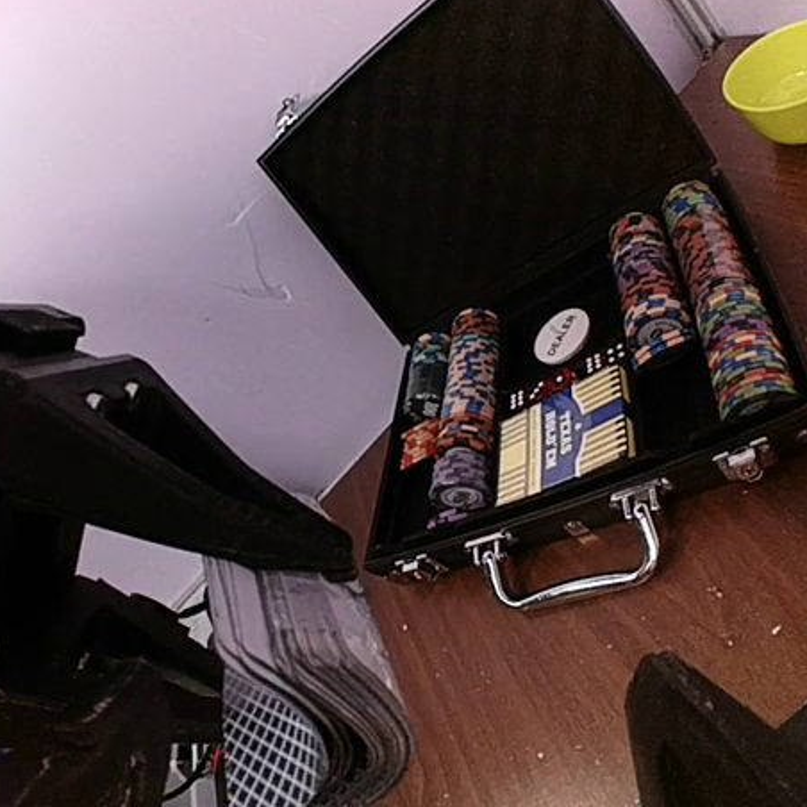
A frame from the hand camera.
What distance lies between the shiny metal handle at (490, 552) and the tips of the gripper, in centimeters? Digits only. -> 24
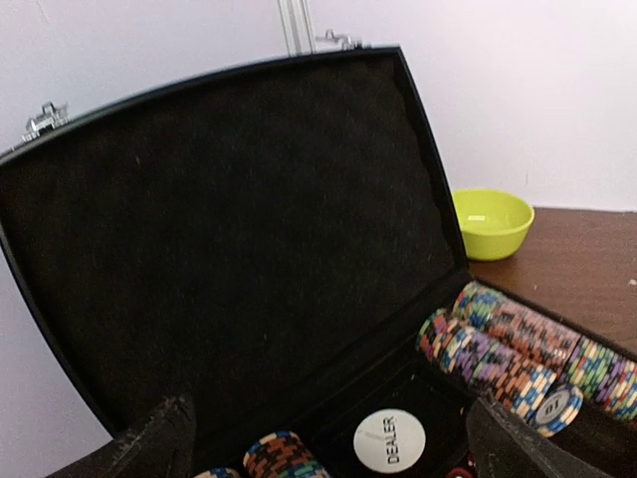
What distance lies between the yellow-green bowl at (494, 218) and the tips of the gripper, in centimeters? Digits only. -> 36
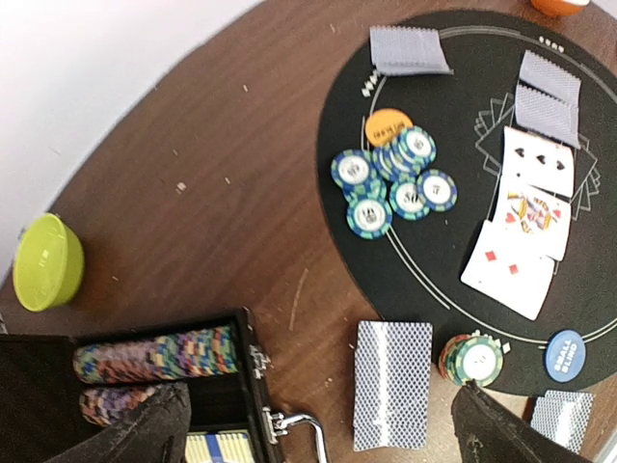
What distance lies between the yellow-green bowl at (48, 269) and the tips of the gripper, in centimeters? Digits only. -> 40
